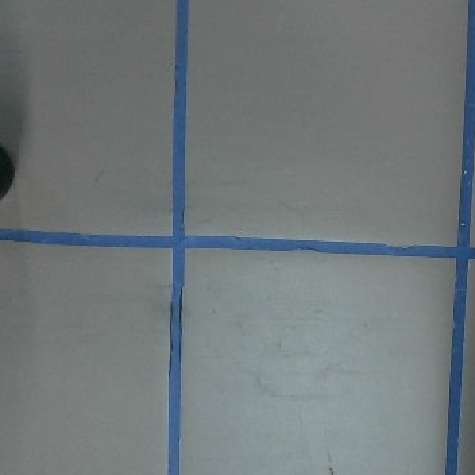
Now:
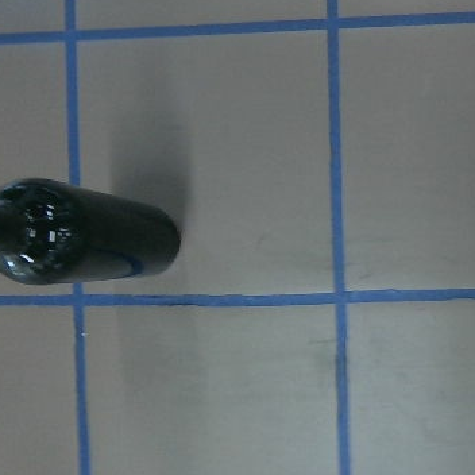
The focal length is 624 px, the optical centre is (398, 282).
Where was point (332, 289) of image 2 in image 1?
[171, 232]
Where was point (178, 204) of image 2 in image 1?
[13, 133]
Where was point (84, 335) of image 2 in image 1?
out of view
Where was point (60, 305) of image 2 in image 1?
out of view
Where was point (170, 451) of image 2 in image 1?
out of view
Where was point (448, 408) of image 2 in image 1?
[284, 362]
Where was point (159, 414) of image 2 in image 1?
out of view
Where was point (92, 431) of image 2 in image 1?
out of view
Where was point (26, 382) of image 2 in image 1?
out of view
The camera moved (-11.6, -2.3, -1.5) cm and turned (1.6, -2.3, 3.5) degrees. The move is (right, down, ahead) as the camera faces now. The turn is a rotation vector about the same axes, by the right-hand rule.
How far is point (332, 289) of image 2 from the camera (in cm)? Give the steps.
Match in image 1: (171, 232)
Lens distortion: small
Without the rotation = (171, 232) rotated by (-1.6, 2.3, -3.5) degrees = (197, 263)
Shift in x = 197 − 332 = -135 px
Pixels from centre = 197 − 398 = -201 px
Depth = (focal length × move right − pixels from centre × move ahead) / shift = (624 × (-11.6) − (-201) × (-1.5)) / (-135) = (-7238.4 − 301.5) / (-135) = -7539.9 / (-135) = 55.9 cm
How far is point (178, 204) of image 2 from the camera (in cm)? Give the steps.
Match in image 1: (13, 133)
Lens distortion: small
Without the rotation = (13, 133) rotated by (-1.6, 2.3, -3.5) degrees = (41, 177)
Shift in x = 41 − 178 = -137 px
Pixels from centre = 41 − 398 = -357 px
Depth = (focal length × move right − pixels from centre × move ahead) / shift = (624 × (-11.6) − (-357) × (-1.5)) / (-137) = (-7238.4 − 535.5) / (-137) = -7773.9 / (-137) = 56.7 cm
